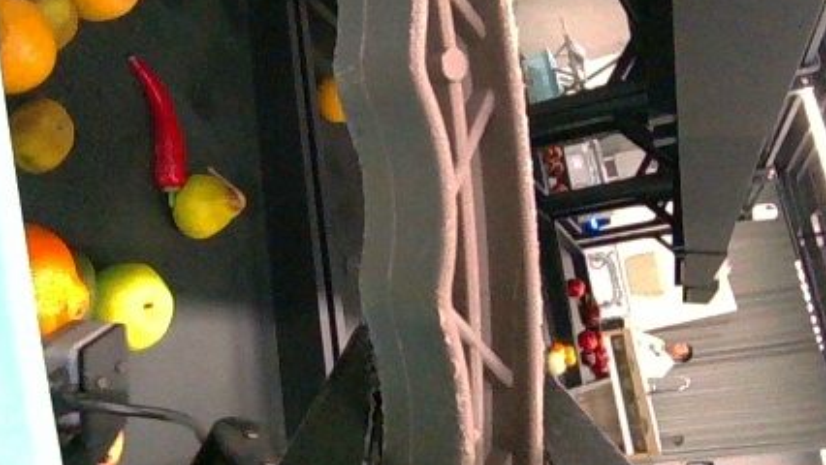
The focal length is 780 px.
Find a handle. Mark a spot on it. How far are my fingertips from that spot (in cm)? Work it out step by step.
Where the fingertips would meet: at (429, 347), depth: about 10.2 cm
Handle: at (421, 101), depth: about 6.9 cm
Forward = object depth - fingertip depth = 6.9 - 10.2 = -3.3 cm
Right of the fingertips: about -0.4 cm
Down from the fingertips: about -2.9 cm
Straight-line distance = sqrt(forward^2 + right^2 + down^2) = sqrt((-3.3)^2 + (-0.4)^2 + (-2.9)^2) = 4.4 cm
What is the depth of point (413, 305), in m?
0.069
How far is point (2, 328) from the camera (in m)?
0.236
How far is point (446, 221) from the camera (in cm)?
6.8
